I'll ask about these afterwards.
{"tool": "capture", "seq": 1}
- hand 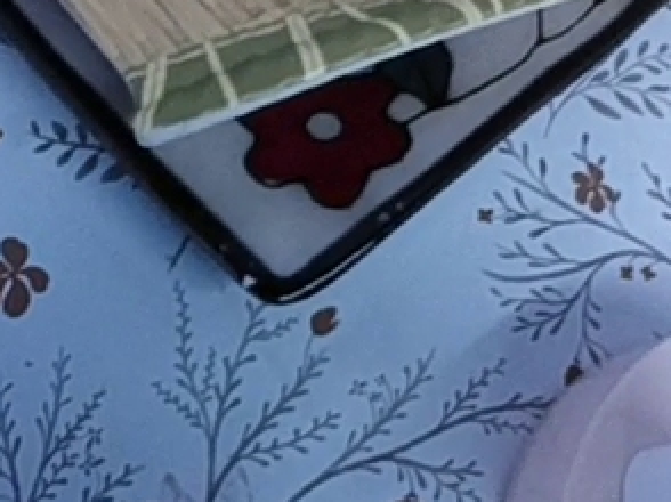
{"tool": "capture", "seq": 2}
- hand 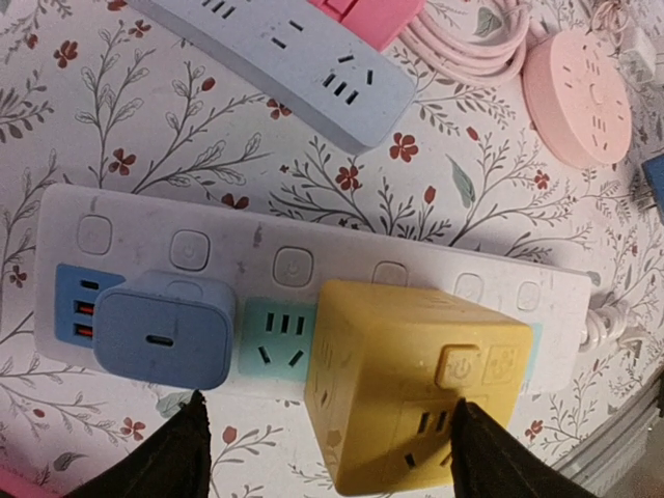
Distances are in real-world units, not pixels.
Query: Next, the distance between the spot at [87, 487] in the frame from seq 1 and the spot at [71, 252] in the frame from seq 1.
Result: about 5.1 cm
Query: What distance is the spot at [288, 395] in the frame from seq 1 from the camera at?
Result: about 16.1 cm
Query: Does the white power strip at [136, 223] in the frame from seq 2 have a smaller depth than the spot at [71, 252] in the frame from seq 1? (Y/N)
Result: Y
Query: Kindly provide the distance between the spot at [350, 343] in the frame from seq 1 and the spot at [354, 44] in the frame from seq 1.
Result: about 6.4 cm
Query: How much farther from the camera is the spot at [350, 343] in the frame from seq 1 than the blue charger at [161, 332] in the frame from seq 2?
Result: 7.7 cm
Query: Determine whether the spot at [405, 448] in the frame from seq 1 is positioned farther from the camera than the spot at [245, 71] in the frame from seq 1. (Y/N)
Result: Y
